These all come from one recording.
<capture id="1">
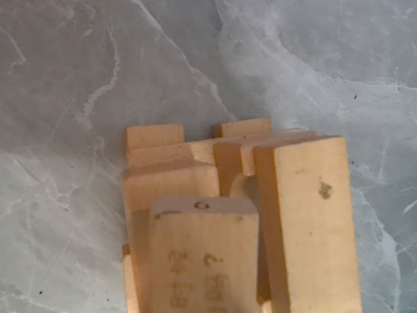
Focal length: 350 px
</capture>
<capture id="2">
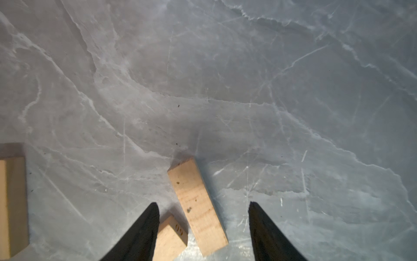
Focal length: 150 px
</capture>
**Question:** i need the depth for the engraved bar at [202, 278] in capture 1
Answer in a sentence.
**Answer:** Along the camera's viewing axis, the engraved bar at [202, 278] in capture 1 is 0.080 m out.

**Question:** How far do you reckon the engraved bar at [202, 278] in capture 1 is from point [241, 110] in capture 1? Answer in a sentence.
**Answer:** The straight-line distance between the engraved bar at [202, 278] in capture 1 and point [241, 110] in capture 1 is 0.108 m.

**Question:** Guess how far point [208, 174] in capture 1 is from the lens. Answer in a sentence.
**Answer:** Point [208, 174] in capture 1 appears at a camera distance of 0.111 m.

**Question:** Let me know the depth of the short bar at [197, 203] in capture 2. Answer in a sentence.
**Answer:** The short bar at [197, 203] in capture 2 appears at a camera distance of 0.125 m.

